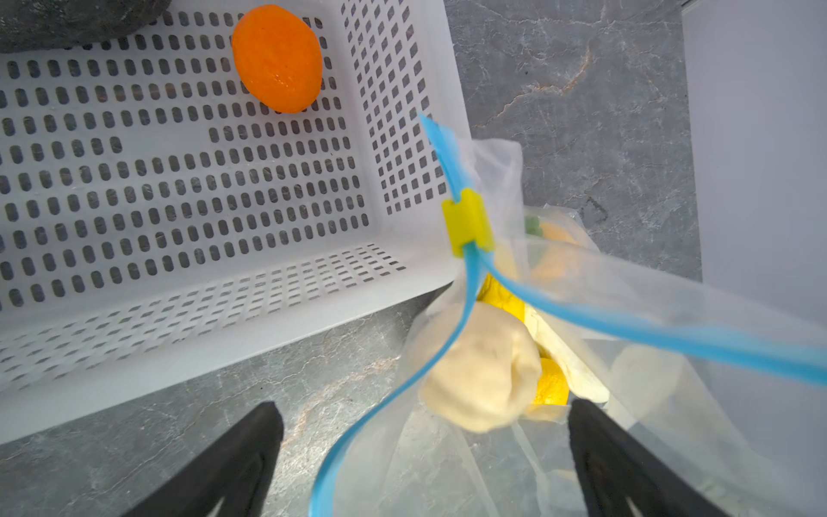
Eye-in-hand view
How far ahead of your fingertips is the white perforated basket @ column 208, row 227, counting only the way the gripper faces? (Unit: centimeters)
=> 14.0
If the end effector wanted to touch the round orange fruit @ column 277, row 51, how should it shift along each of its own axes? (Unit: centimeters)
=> 9.0 left, 11.4 up, 16.6 forward
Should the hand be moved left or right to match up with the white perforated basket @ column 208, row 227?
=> left
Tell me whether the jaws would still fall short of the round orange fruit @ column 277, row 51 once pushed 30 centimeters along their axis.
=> No.
